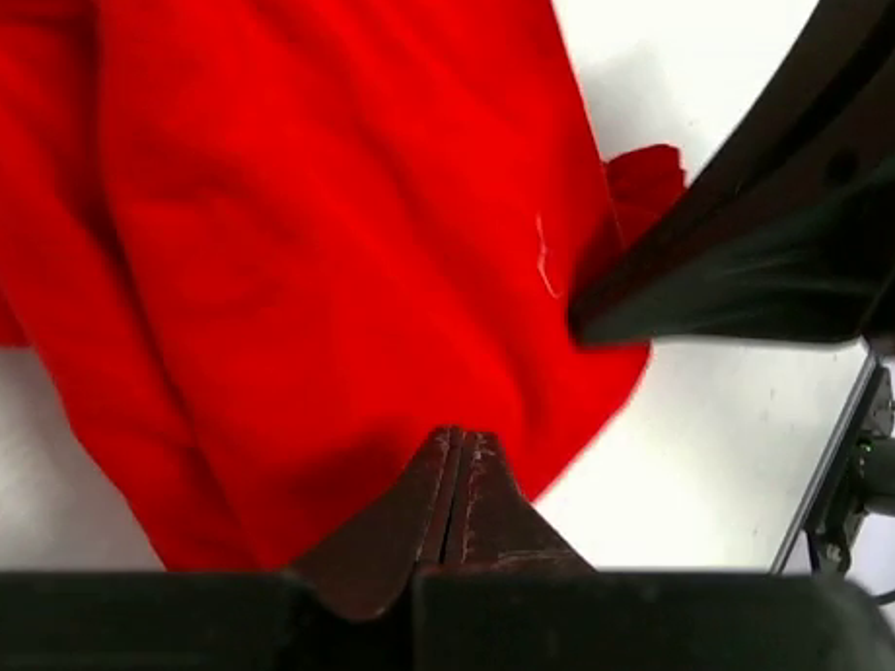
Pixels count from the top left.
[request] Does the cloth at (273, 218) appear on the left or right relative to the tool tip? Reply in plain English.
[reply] My answer: left.
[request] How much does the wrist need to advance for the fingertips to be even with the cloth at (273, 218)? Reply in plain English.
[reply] Something like 0.036 meters.
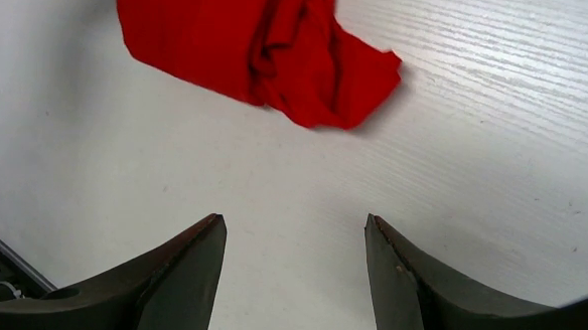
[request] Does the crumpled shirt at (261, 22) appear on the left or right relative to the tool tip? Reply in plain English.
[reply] My answer: left.
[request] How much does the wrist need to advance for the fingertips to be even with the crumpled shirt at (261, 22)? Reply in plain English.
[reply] Something like 0.171 meters.
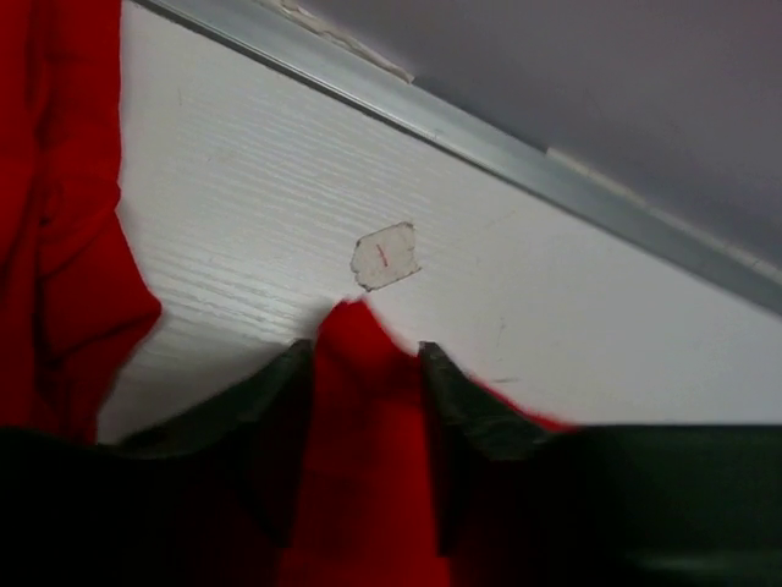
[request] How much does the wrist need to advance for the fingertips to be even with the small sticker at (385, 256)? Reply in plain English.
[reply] Something like 0.048 meters.
